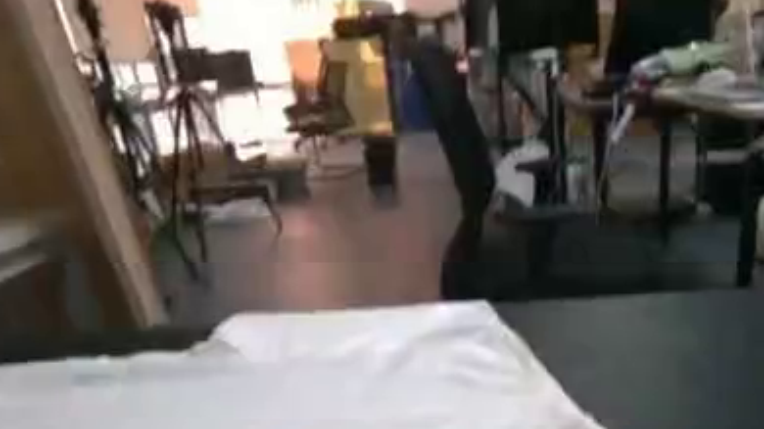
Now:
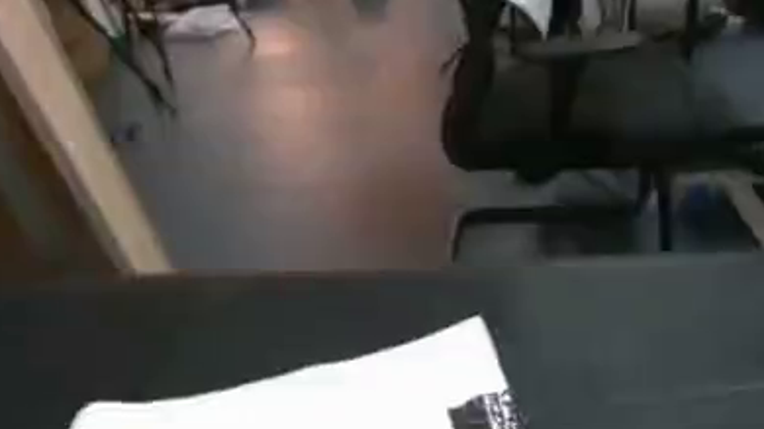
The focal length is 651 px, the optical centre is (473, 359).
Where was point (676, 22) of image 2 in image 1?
[652, 209]
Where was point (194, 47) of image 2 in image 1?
[230, 231]
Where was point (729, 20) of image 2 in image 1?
[699, 207]
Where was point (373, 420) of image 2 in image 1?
[361, 382]
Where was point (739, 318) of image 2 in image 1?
[607, 330]
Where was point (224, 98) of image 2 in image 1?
[252, 272]
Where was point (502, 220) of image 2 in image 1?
hidden
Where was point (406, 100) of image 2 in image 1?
[414, 273]
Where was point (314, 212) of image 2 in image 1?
hidden
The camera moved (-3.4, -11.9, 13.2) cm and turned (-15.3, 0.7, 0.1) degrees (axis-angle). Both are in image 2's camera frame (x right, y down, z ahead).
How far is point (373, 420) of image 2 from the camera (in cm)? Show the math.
Match in image 1: (361, 382)
Lens distortion: small
Without the rotation = (361, 382) rotated by (15.3, -0.7, -0.1) degrees = (350, 205)
Disparity in y = 205 - 420 = -215 px
Pixels from centre = 205 - 359 = -154 px
Depth = (focal length * move down - pixels from centre * move ahead) / disparity = (651 * (-11.9) - (-154) * 13.2) / (-215) = (-7746.9 - (-2032.8)) / (-215) = -5714.1 / (-215) = 26.6 cm
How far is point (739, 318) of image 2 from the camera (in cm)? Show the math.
Match in image 1: (607, 330)
Lens distortion: small
Without the rotation = (607, 330) rotated by (15.3, -0.7, -0.1) degrees = (605, 149)
Disparity in y = 149 - 318 = -169 px
Pixels from centre = 149 - 359 = -210 px
Depth = (focal length * move down - pixels from centre * move ahead) / disparity = (651 * (-11.9) - (-210) * 13.2) / (-169) = (-7746.9 - (-2772)) / (-169) = -4974.9 / (-169) = 29.4 cm
